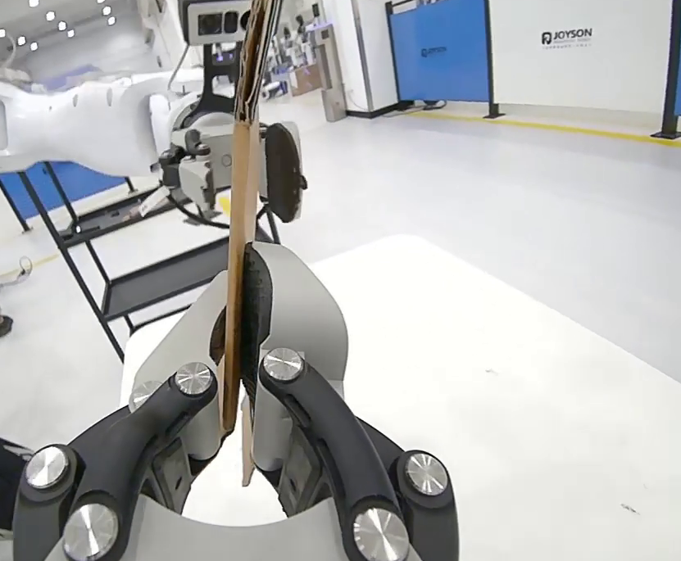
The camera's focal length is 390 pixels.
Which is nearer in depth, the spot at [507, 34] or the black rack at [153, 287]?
Looks like the black rack at [153, 287].
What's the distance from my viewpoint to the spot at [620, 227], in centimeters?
Close to 193.3 centimeters.
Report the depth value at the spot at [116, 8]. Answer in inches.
Depth: 186.1 inches.
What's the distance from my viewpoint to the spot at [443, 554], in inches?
2.7 inches from the camera.
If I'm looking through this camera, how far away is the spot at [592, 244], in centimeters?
It's roughly 187.9 centimeters from the lens.
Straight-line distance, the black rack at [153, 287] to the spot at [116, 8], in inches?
I get 219.4 inches.
